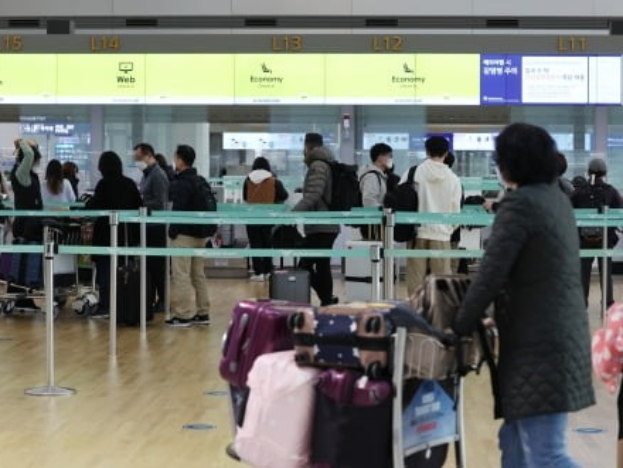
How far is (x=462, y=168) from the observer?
624 inches

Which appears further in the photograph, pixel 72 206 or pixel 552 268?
pixel 72 206

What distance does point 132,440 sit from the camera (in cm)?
641

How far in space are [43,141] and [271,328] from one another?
40.4ft

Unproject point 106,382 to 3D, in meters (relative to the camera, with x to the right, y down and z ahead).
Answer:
(-1.35, 0.98, 8.21)

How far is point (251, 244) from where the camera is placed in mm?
15457

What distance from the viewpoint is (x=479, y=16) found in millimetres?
14609

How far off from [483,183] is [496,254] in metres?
10.8

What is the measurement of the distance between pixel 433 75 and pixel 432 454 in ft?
35.4

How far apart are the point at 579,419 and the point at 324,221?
3530 millimetres

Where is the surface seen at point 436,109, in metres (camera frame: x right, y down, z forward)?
(1.56, -1.54, 15.39)

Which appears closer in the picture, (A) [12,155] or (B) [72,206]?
(B) [72,206]

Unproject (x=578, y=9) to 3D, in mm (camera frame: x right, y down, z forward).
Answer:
(3124, -2627, 14451)

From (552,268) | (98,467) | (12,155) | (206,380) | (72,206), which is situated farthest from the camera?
(12,155)

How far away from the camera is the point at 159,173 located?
11.6 metres

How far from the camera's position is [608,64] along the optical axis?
48.2 ft

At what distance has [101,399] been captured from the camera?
7596mm

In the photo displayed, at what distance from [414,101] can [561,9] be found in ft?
6.69

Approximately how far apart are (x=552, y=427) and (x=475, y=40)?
10806 millimetres

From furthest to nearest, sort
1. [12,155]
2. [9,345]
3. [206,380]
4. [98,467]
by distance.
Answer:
[12,155] → [9,345] → [206,380] → [98,467]

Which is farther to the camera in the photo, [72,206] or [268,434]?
[72,206]

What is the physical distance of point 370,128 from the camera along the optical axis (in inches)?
620

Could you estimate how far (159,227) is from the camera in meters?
11.9
